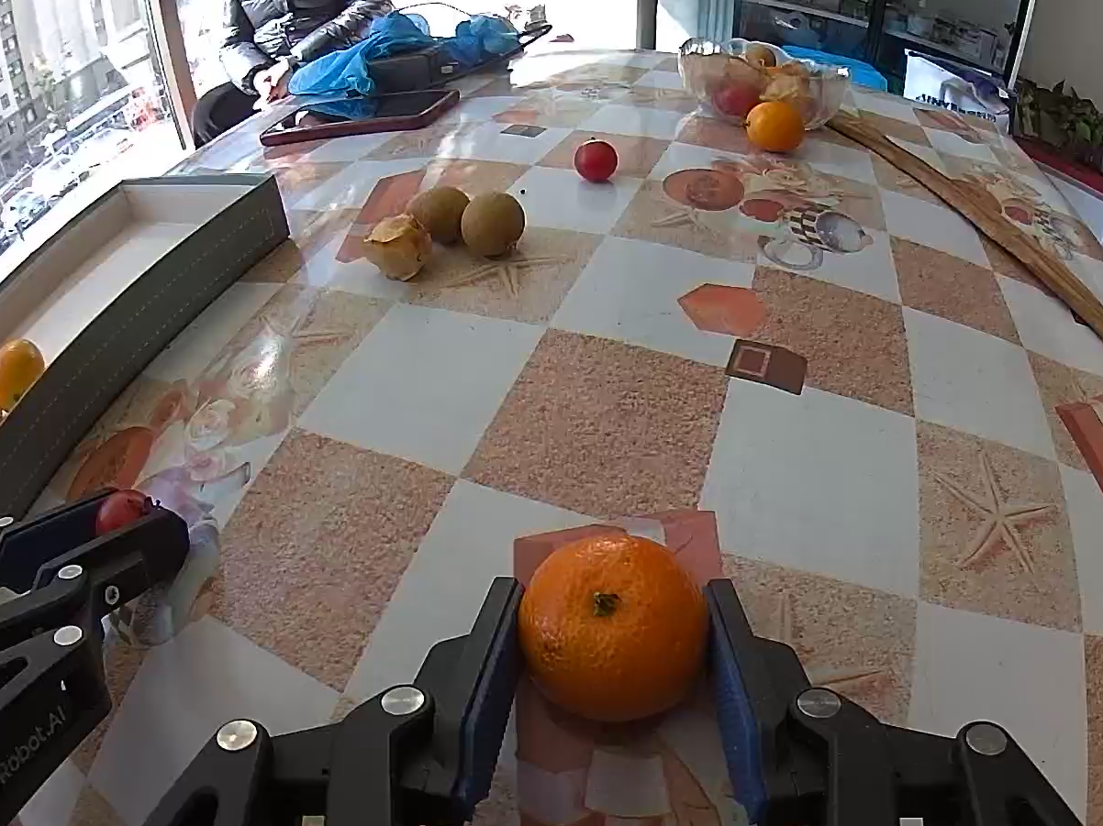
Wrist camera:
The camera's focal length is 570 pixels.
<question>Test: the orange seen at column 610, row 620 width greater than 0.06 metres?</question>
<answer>No</answer>
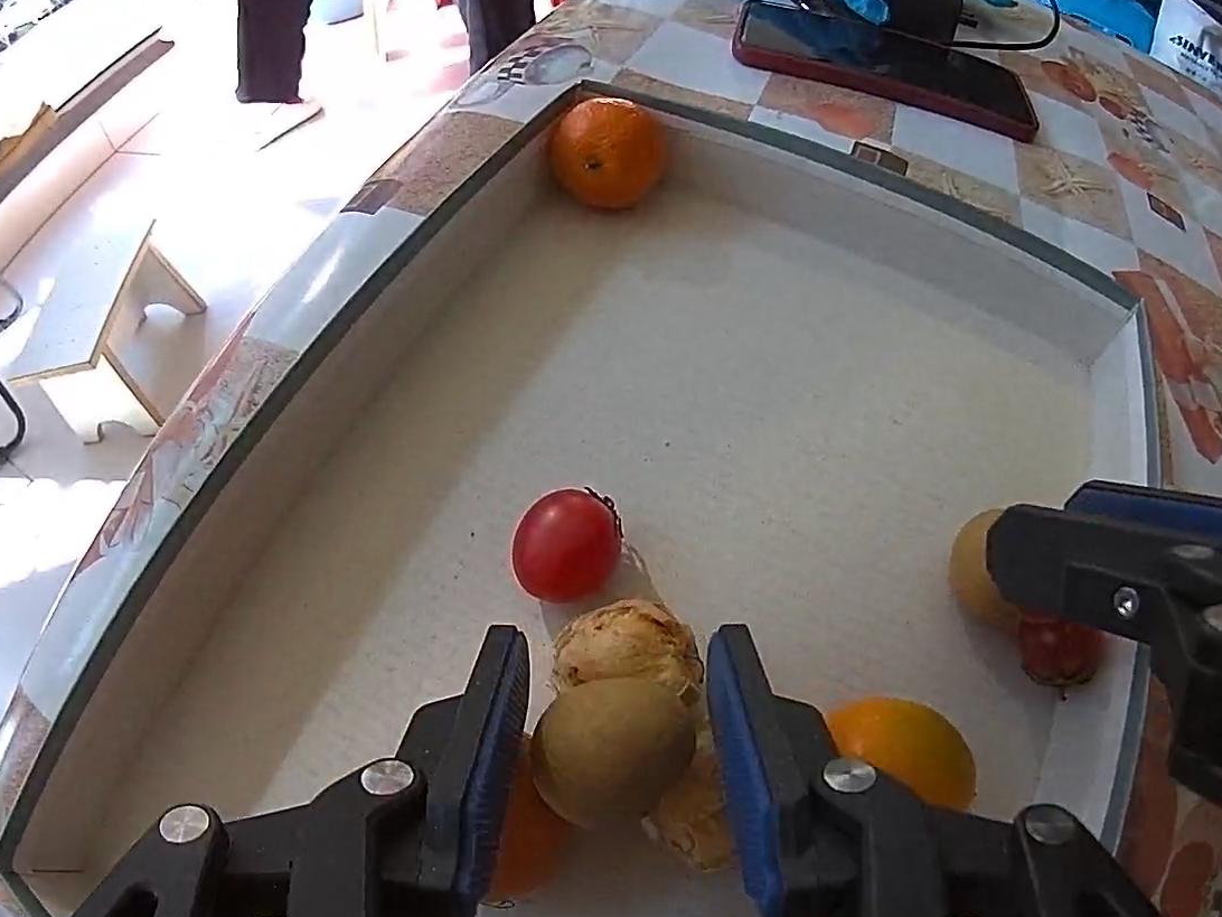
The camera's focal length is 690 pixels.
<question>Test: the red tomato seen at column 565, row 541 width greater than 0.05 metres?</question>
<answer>No</answer>
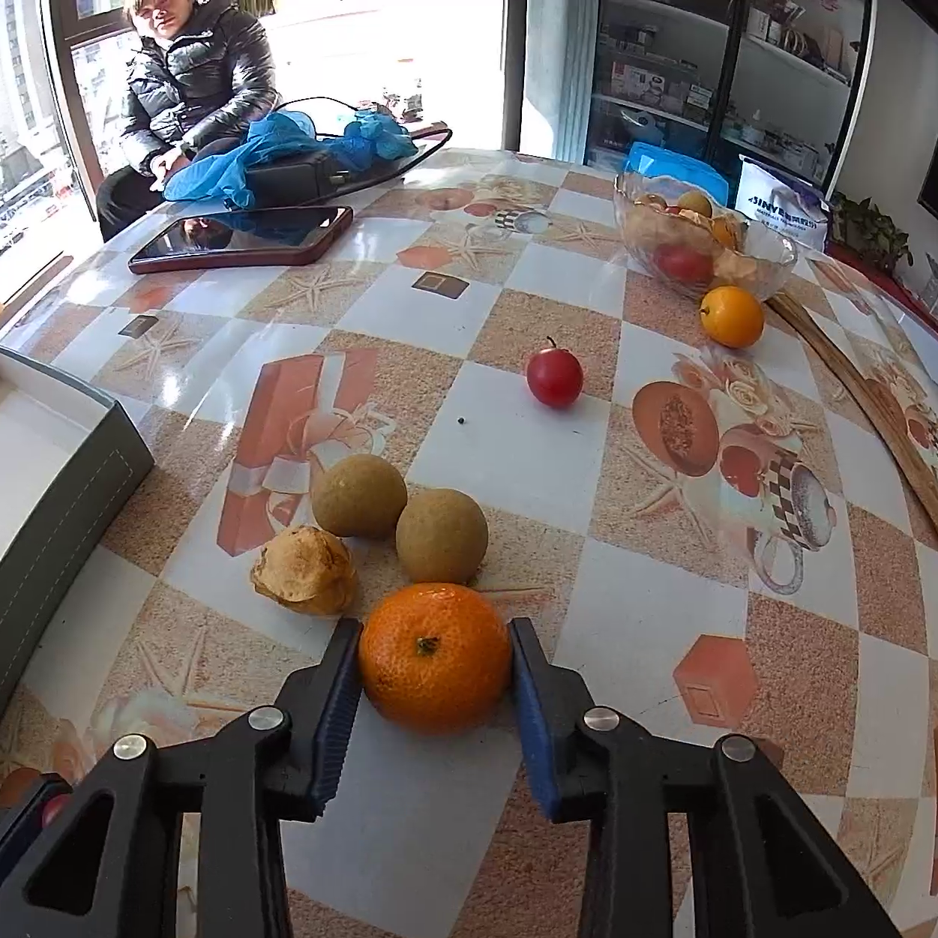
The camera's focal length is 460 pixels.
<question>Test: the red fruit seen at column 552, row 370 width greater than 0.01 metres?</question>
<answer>Yes</answer>
